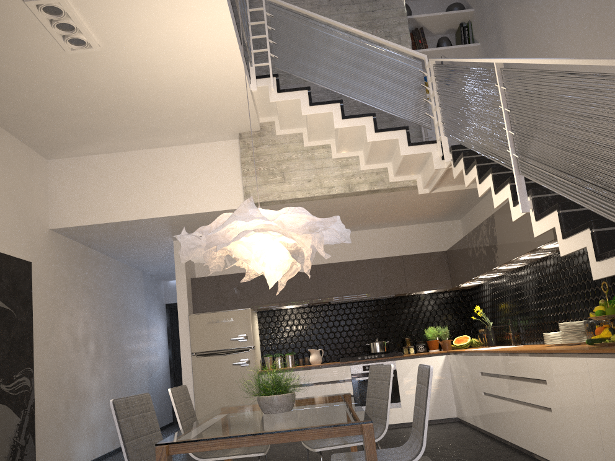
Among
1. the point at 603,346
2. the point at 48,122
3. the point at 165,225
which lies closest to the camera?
the point at 603,346

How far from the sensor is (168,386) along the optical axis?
401 inches

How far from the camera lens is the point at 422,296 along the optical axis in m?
7.79

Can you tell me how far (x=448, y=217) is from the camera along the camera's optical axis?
308 inches

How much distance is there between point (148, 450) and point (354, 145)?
3871 millimetres

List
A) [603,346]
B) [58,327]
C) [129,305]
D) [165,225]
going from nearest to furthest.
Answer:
[603,346] < [58,327] < [165,225] < [129,305]

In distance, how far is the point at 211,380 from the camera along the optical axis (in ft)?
22.7

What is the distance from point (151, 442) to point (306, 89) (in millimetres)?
3555

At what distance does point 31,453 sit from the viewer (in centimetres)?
514

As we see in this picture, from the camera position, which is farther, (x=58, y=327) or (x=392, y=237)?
(x=392, y=237)

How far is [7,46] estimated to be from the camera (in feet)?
13.8

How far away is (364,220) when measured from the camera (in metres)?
7.42

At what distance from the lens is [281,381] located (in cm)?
335

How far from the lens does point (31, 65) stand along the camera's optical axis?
176 inches

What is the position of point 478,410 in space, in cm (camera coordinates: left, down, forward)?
(-185, 195, 588)

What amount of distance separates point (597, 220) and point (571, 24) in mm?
2491

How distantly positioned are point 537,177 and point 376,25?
3958mm

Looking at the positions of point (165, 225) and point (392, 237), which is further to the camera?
point (392, 237)

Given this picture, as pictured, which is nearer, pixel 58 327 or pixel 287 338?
pixel 58 327

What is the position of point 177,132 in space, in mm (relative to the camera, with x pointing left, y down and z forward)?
(1412, -1058, 6020)

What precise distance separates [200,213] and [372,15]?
119 inches

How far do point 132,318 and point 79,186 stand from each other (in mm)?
3031

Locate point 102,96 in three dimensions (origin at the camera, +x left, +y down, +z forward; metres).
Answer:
(1.88, -1.22, 5.08)
